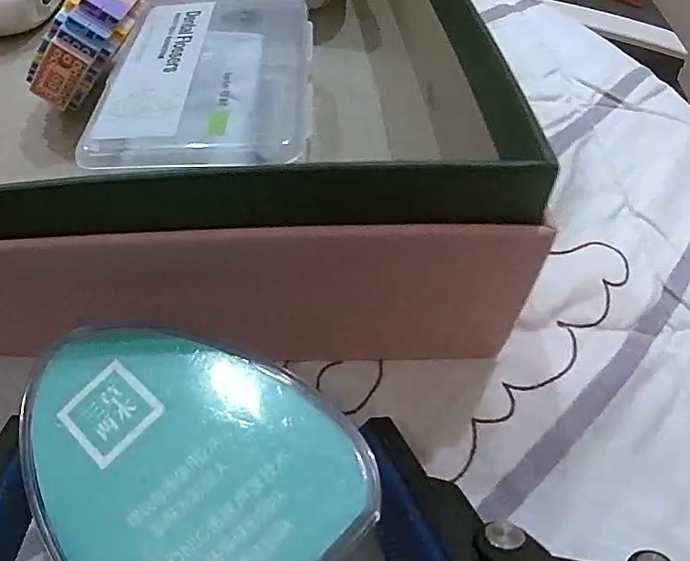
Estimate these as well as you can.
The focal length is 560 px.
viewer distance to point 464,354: 13.5cm
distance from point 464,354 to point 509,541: 6.0cm
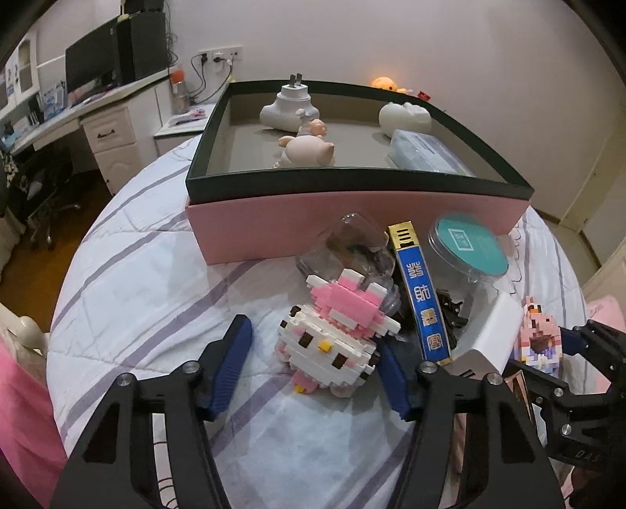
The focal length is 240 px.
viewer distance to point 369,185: 11.6cm
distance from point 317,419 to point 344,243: 8.5cm
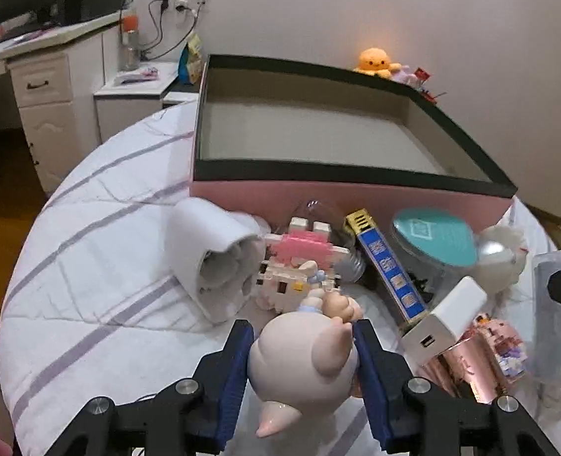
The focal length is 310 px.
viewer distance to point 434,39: 112.6cm
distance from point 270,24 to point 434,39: 77.5cm
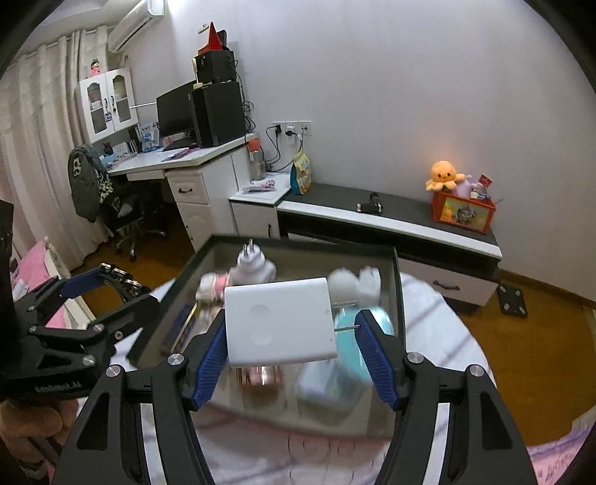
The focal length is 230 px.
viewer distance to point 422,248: 94.3cm
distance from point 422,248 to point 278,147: 101.6cm
